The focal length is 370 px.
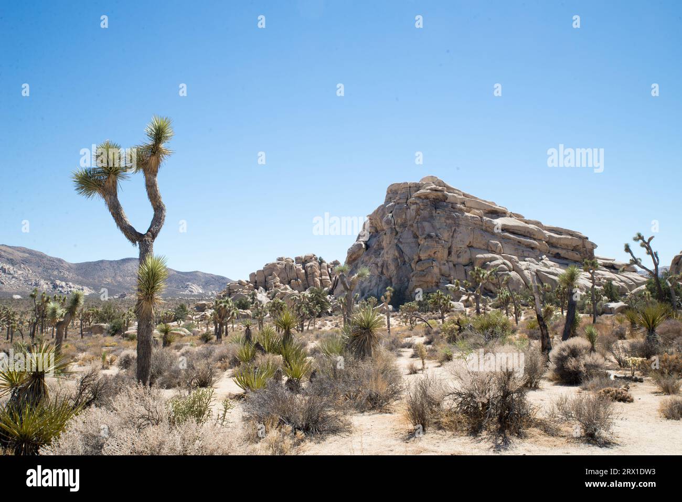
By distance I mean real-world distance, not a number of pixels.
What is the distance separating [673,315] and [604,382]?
14.0 m

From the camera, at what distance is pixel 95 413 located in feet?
21.0

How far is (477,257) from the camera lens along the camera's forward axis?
238 ft

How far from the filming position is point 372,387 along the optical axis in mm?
10406

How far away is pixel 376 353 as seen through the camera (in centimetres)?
1309

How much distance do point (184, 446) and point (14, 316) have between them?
61853mm

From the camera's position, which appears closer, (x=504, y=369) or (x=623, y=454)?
(x=623, y=454)

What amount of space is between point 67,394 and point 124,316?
47.3m

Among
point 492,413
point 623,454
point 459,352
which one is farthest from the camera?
point 459,352

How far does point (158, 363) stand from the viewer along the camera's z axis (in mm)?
14922

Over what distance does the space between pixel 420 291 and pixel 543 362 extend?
48944 millimetres

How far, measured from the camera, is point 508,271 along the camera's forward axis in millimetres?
67000

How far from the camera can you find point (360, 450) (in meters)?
6.94

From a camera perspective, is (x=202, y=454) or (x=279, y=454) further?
(x=279, y=454)

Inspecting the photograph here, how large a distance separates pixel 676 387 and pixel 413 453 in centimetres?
844

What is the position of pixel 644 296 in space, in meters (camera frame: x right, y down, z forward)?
(29.88, 4.44, 36.81)

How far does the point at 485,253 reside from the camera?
74562 mm

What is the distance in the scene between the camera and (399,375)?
1156 cm

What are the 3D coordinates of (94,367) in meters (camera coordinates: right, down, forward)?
(-6.94, 3.29, 10.51)

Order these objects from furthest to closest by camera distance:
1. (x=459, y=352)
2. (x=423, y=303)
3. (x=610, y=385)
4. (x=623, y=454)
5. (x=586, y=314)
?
(x=423, y=303) → (x=586, y=314) → (x=459, y=352) → (x=610, y=385) → (x=623, y=454)

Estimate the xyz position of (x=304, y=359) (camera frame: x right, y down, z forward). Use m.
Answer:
(-1.15, 3.37, 11.60)

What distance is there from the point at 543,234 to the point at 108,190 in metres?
85.0
